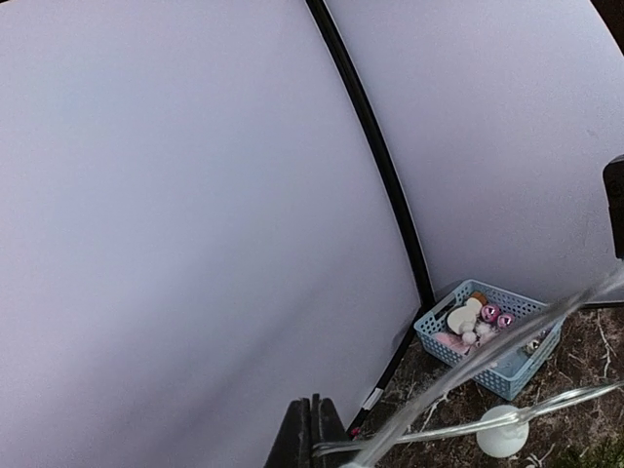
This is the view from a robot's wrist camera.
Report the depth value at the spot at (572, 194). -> 0.561 m
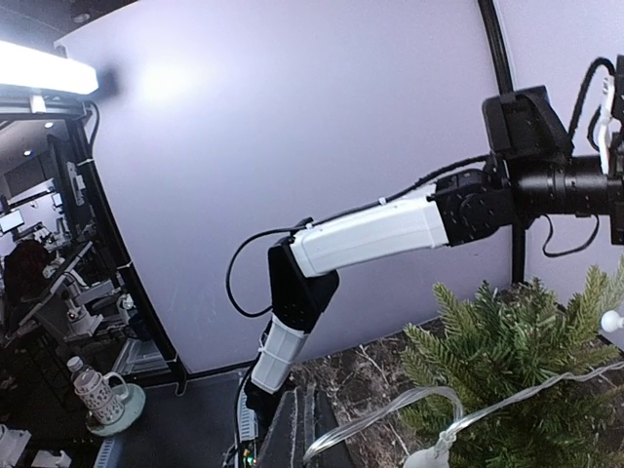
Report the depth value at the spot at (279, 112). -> 0.661 m
